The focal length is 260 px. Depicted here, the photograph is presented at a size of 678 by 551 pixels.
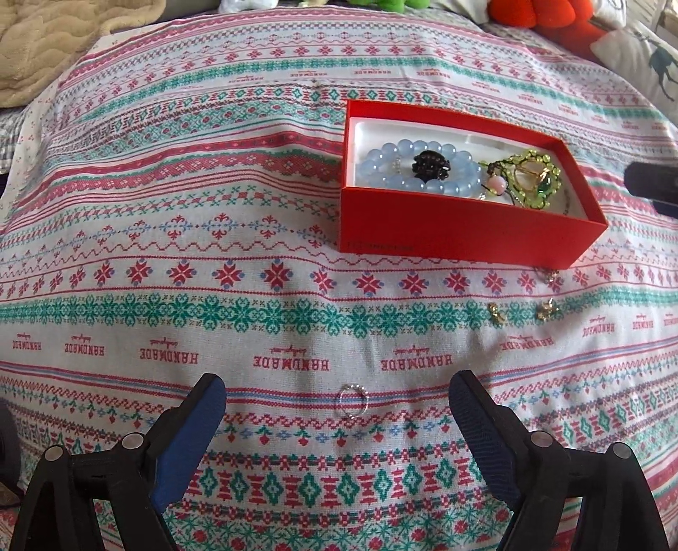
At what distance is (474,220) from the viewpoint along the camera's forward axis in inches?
6.30

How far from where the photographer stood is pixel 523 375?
156mm

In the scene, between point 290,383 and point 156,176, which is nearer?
point 290,383

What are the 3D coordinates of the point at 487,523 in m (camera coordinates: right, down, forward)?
(0.077, 0.124, 0.112)

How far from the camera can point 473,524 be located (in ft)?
0.371

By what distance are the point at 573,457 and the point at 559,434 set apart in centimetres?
11.4

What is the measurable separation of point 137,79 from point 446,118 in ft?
1.316

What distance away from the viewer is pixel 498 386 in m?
0.152

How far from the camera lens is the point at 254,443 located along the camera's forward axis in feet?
0.450

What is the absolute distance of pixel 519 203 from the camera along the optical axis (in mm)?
177

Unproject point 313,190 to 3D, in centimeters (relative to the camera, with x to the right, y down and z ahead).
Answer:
(-1.9, -6.9, 21.9)

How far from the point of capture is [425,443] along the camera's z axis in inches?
5.69

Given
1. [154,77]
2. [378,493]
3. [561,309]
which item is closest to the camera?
[378,493]

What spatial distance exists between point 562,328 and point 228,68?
1.392ft

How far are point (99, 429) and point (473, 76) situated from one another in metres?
0.500

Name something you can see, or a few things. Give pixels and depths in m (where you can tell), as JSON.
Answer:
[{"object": "pale blue bead bracelet", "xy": [379, 167]}, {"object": "thin silver ring", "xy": [353, 402]}, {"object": "patterned bedspread", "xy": [211, 262], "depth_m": 0.172}, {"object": "open red box", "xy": [461, 231], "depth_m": 0.170}]

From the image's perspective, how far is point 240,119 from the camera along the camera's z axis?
23.5 centimetres

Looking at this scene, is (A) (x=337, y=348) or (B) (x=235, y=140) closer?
(A) (x=337, y=348)
